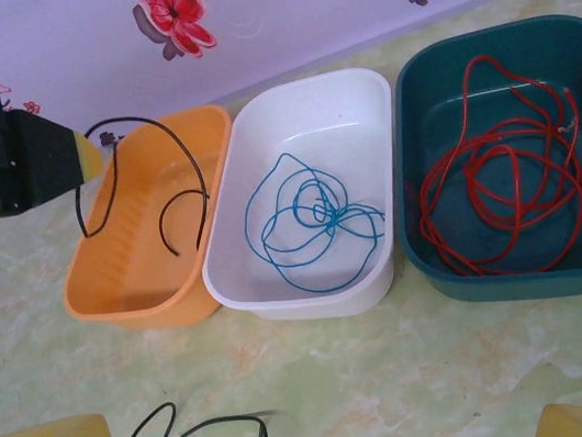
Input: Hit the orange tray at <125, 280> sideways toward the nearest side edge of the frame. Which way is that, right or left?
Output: Left
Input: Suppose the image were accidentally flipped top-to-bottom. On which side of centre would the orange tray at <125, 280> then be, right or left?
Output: Left
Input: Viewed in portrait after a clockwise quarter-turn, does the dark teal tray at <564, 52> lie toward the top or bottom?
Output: Bottom
